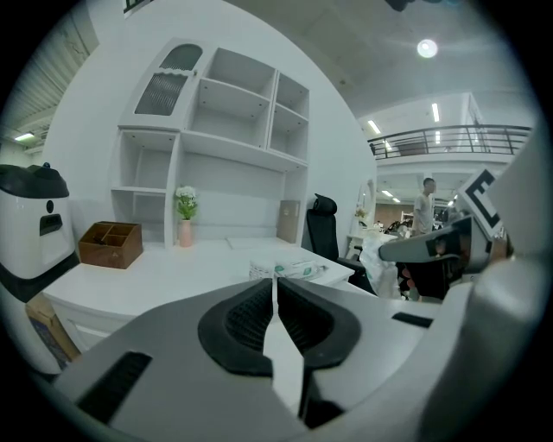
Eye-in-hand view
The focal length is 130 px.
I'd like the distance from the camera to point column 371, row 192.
Roughly 186.4cm.
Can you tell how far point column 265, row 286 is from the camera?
Roughly 9.4cm.
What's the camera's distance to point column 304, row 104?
Somewhere near 73.6cm.
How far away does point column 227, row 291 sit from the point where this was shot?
Estimated at 8.3cm.
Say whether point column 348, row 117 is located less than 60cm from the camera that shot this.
No
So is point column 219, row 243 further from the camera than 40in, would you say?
No
